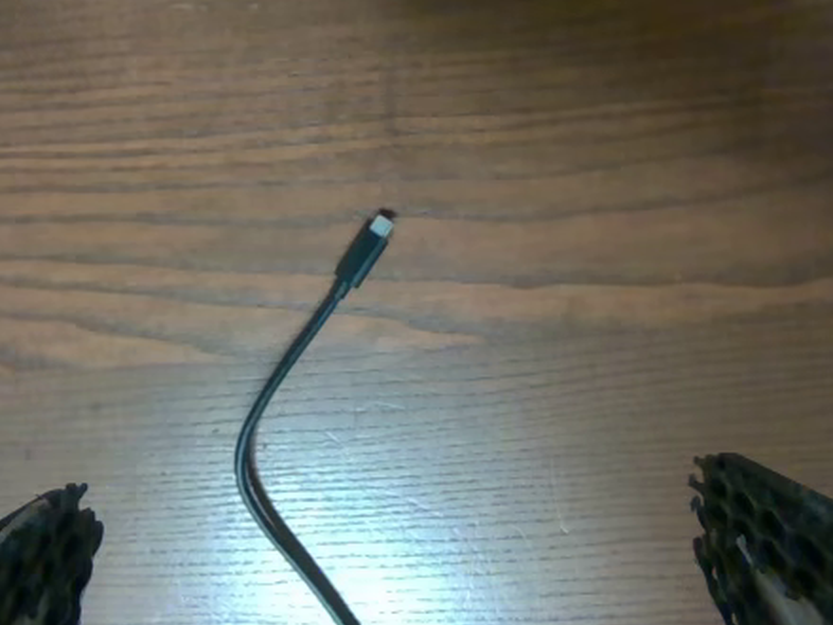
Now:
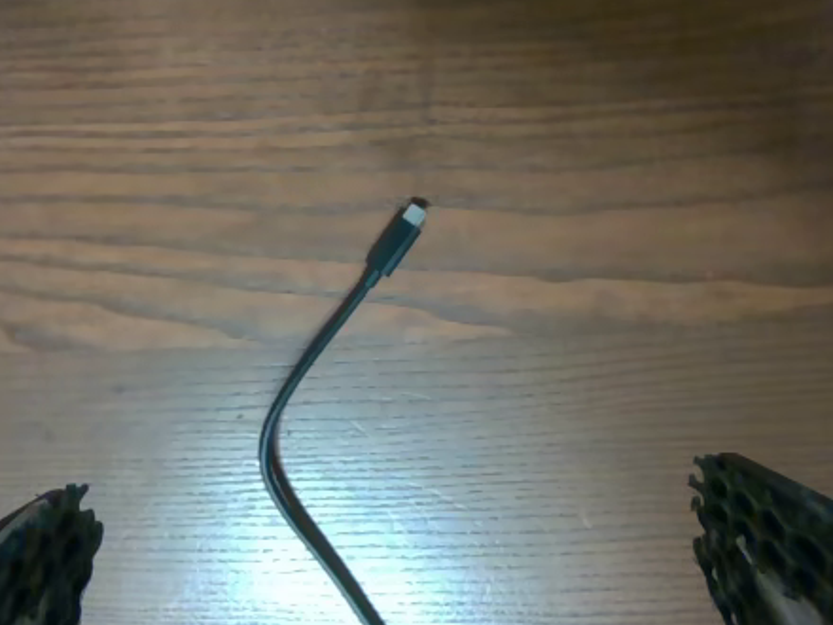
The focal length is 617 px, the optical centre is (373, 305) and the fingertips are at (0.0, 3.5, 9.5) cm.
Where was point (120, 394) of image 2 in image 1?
[96, 412]
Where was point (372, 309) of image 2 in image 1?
[343, 320]
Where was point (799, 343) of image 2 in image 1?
[770, 343]
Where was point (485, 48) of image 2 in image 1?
[448, 58]
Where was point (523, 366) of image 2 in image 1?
[495, 373]
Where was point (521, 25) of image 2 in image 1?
[482, 34]
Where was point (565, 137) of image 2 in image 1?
[530, 144]
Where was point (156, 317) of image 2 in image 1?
[129, 334]
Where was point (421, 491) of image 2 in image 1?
[398, 500]
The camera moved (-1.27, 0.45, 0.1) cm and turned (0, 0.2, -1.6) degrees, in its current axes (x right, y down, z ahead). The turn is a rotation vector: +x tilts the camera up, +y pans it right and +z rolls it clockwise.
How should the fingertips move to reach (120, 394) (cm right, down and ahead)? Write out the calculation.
In image 1: (96, 412)
Lens distortion: small
Without the rotation = (96, 412) rotated by (0, -0.2, 1.6) degrees = (91, 404)
Disparity in x = 91 - 120 = -29 px
Pixels from centre = 91 - 373 = -282 px
Depth = (focal length * move right - pixels from centre * move ahead) / disparity = (617 * (-1.27) - (-282) * 0.1) / (-29) = (-783.59 - (-28.2)) / (-29) = -755.39 / (-29) = 26.0 cm
Right of the camera = (x - centre x) * depth / focal length = (120 - 373) * 26.0 / 617 = -10.7 cm
Down from the camera = (y - centre y) * depth / focal length = (394 - 305) * 26.0 / 617 = 3.8 cm
Offset = (right, down, depth) - fingertips = (-10.7, 3.8, 26.0) - (0.0, 3.5, 9.5) = (-10.7, 0.3, 16.5) cm
Between the fingers? no
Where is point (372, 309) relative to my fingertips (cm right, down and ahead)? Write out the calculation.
In image 1: (343, 320)
Lens distortion: small
Without the rotation = (343, 320) rotated by (0, -0.2, 1.6) degrees = (340, 319)
Disparity in x = 340 - 372 = -32 px
Pixels from centre = 340 - 373 = -33 px
Depth = (focal length * move right - pixels from centre * move ahead) / disparity = (617 * (-1.27) - (-33) * 0.1) / (-32) = (-783.59 - (-3.3)) / (-32) = -780.29 / (-32) = 24.4 cm
Right of the camera = (x - centre x) * depth / focal length = (372 - 373) * 24.4 / 617 = 0.0 cm
Down from the camera = (y - centre y) * depth / focal length = (309 - 305) * 24.4 / 617 = 0.2 cm
Offset = (right, down, depth) - fingertips = (0.0, 0.2, 24.4) - (0.0, 3.5, 9.5) = (0.0, -3.3, 14.9) cm
Between the fingers? no
